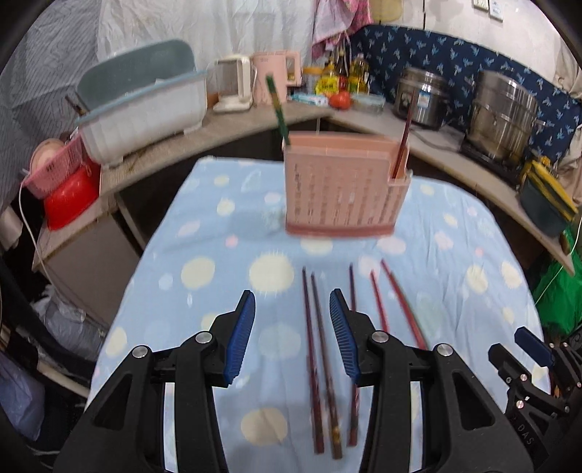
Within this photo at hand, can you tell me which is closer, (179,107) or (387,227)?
(387,227)

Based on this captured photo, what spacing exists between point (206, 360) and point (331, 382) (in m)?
0.191

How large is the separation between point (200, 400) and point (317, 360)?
0.672 feet

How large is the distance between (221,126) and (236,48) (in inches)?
19.00

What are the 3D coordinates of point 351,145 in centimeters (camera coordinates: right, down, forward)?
(8.9, -13.5, 30.6)

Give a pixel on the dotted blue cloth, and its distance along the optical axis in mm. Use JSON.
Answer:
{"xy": [218, 255], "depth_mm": 324}

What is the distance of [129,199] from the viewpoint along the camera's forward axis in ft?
1.561

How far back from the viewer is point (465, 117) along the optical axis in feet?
2.579

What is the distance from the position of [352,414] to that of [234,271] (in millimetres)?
238

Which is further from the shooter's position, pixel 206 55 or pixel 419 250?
pixel 206 55

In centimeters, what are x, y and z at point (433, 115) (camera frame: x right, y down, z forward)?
(60.9, -52.2, 71.9)

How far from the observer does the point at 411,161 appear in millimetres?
636

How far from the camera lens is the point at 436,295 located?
0.880 feet

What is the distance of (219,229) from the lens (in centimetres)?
36.1

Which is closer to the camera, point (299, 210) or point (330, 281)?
point (330, 281)

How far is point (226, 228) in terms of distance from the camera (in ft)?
1.192

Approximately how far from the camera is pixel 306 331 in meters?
0.247

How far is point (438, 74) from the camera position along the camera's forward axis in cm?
73.7
